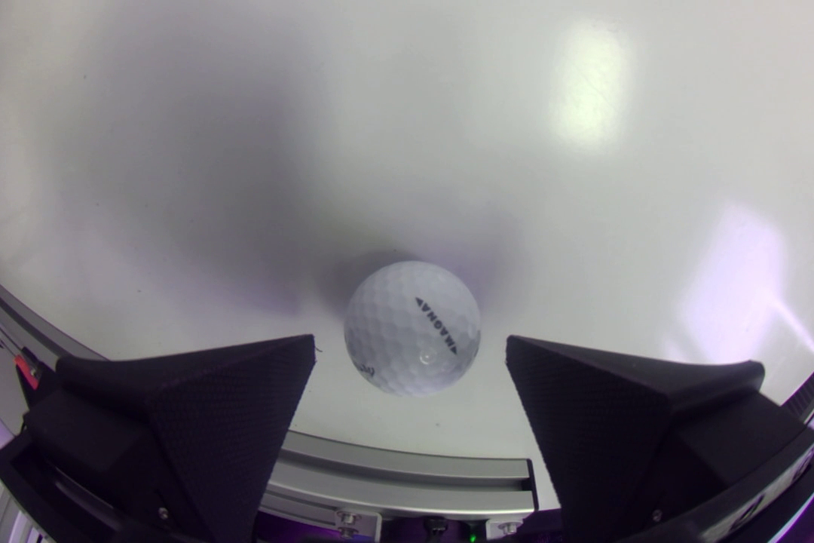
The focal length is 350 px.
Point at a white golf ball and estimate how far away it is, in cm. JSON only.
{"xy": [411, 329], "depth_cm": 9.2}
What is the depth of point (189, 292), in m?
0.134
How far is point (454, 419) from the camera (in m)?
0.163
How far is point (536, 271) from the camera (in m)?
0.120
